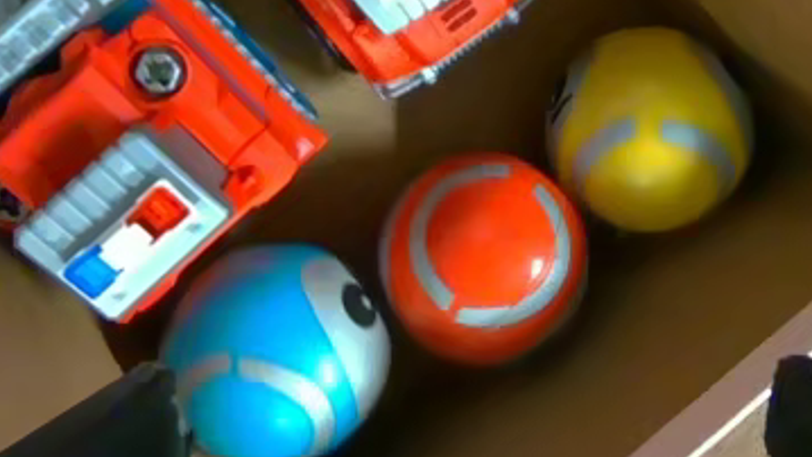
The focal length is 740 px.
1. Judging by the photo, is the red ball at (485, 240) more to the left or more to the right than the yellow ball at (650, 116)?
left
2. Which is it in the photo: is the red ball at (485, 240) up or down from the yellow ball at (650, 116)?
down
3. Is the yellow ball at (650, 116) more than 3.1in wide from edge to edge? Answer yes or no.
no
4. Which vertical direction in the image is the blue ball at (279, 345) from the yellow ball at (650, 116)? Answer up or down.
down
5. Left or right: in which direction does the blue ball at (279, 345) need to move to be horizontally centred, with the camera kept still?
right
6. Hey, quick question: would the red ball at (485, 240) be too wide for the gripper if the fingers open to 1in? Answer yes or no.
yes
